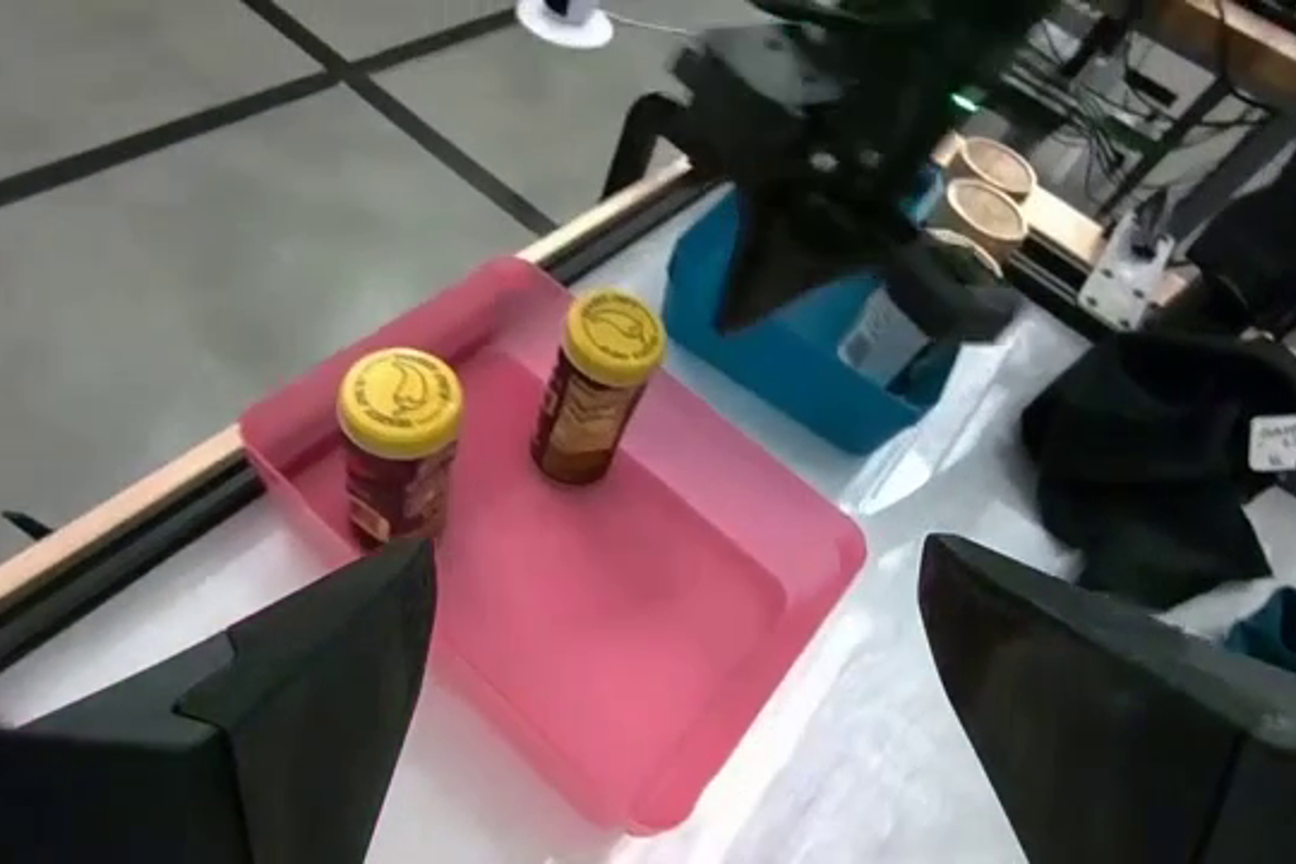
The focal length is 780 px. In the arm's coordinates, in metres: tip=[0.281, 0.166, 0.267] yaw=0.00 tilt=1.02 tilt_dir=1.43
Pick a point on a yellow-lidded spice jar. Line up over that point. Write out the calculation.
Yellow-lidded spice jar: pixel (399, 394)
Spot straight below the gripper: below the picture
Offset right in the picture ~ -0.065 m
Offset up in the picture ~ 0.154 m
Picture right, in the arm's axes = (cos(yaw), sin(yaw)) = (cos(0.00), sin(0.00)) = (1.000, 0.000)
Picture up, in the arm's axes = (-sin(yaw), cos(yaw)) = (0.000, 1.000)
Move = offset right * picture right + offset up * picture up = -0.065 * (1.000, 0.000) + 0.154 * (0.000, 1.000) = (-0.065, 0.154) m
Goal = tip + move = (0.281, 0.166) + (-0.065, 0.154) = (0.216, 0.320) m
Length of the move = sqrt((-0.065)**2 + 0.154**2) = 0.167 m
Lined up before moving (within 0.02 m)? 0.167 >= 0.02, so no
